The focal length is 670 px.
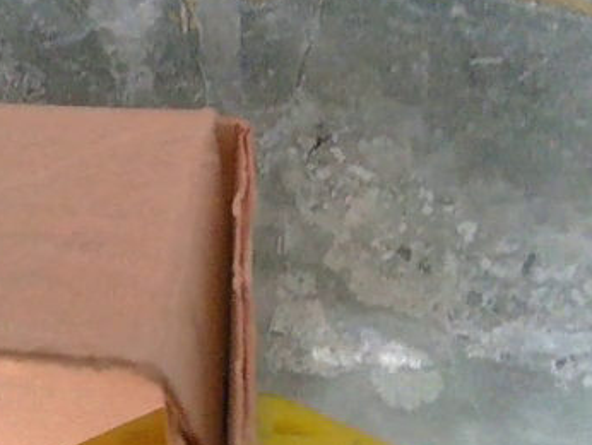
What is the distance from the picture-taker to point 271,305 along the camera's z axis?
4.60 inches

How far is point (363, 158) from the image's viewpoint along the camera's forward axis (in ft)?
0.347

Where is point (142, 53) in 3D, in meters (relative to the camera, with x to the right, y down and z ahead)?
(-0.025, -0.027, 0.104)

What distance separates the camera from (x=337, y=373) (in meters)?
0.120

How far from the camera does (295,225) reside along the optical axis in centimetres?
11.1

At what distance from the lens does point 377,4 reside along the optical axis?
9.7cm

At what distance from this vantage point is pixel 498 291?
111 millimetres

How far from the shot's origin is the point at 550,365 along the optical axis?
0.375 feet

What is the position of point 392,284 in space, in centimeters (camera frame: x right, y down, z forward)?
(1.5, 1.0, 11.3)

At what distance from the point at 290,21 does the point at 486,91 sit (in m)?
0.031

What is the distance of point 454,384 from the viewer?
118 mm

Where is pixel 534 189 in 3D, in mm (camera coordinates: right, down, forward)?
(35, -5, 104)

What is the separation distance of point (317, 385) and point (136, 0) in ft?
0.238

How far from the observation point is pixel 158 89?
4.16 inches

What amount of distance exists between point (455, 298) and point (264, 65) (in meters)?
0.048

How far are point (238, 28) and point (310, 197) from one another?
0.096 feet

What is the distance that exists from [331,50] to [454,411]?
64 mm
